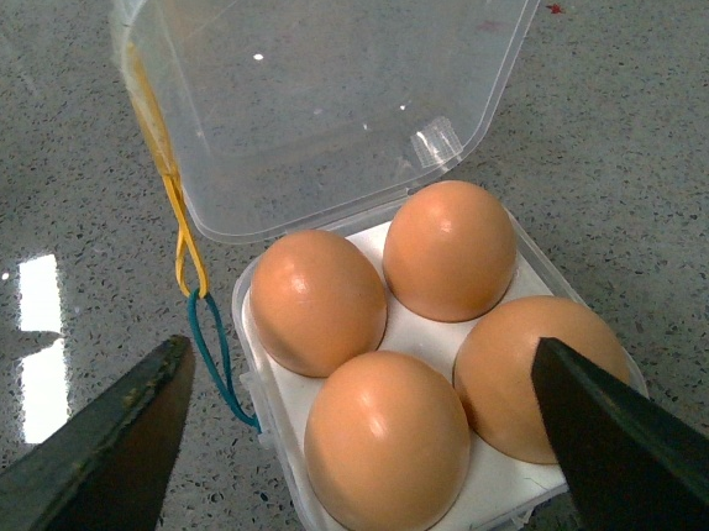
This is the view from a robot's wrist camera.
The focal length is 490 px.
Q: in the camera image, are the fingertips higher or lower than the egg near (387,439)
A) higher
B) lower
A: A)
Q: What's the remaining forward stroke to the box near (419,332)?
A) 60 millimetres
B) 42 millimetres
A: B)
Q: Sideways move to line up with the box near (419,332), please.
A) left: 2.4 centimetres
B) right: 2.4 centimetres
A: B)
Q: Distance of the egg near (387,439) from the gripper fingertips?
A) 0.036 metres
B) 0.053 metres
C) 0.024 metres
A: C)
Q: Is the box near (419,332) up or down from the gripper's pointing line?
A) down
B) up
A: A)
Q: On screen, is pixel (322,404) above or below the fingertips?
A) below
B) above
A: A)
